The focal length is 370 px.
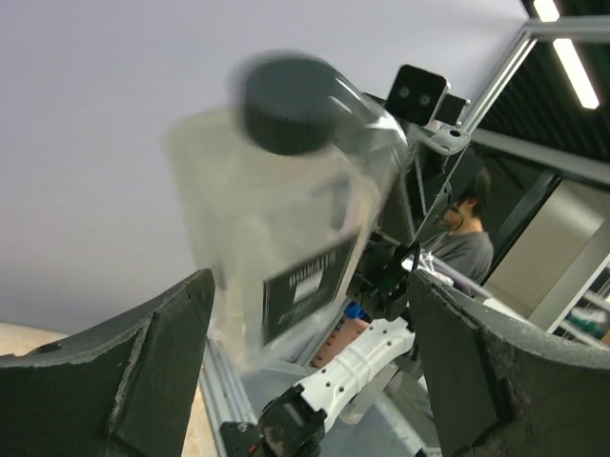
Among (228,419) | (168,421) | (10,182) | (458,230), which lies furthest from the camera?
(458,230)

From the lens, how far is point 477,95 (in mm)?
821

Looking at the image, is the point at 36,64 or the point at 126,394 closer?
the point at 126,394

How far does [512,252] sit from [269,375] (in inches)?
148.15

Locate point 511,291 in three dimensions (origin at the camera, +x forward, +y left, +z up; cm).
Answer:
(377.7, -205.9, -64.1)

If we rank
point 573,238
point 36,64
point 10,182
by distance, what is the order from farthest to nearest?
1. point 573,238
2. point 10,182
3. point 36,64

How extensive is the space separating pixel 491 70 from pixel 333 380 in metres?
0.729

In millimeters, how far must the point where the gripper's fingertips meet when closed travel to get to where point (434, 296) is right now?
49

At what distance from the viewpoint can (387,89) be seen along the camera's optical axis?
70.9 centimetres

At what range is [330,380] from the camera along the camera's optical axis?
1.695ft

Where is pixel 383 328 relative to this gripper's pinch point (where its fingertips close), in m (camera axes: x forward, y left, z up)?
(0.417, -0.111, -0.133)

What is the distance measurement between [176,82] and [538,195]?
4156mm

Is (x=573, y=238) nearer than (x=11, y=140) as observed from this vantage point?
No

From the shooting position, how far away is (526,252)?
3.773 meters

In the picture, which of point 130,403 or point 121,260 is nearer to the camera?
point 130,403

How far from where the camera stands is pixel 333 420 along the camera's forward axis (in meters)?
0.500

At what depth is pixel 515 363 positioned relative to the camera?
71 millimetres

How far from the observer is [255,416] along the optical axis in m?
0.661

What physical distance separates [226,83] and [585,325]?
350.4 cm

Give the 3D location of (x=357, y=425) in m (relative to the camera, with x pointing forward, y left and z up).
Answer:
(0.829, -0.108, -0.439)

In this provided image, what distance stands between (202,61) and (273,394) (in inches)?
24.52

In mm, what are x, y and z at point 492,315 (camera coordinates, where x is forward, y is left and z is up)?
(98, -49, -23)

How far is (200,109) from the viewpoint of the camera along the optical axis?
0.573 m

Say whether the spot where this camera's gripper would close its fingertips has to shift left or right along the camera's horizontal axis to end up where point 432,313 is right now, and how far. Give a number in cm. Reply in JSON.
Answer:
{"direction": "right", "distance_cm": 3.9}

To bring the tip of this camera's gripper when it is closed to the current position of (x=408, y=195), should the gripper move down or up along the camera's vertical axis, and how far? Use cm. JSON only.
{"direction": "up", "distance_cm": 3.7}

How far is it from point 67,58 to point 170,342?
0.526 m

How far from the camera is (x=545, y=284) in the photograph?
11.817ft
